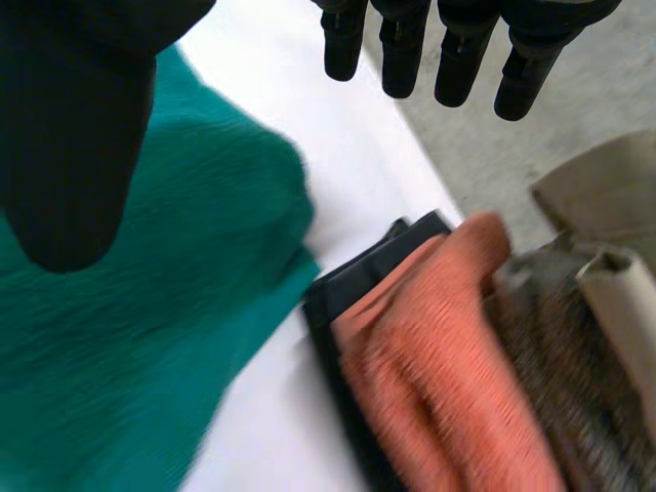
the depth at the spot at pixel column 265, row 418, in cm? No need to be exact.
18 cm
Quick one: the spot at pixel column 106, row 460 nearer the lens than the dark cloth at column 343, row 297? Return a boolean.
true
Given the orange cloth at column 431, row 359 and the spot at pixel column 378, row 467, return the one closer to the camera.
the orange cloth at column 431, row 359
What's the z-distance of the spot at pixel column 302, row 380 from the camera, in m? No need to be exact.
0.20 m
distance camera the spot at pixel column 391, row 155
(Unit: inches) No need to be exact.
18 in
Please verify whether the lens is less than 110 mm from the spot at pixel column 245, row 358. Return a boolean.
false
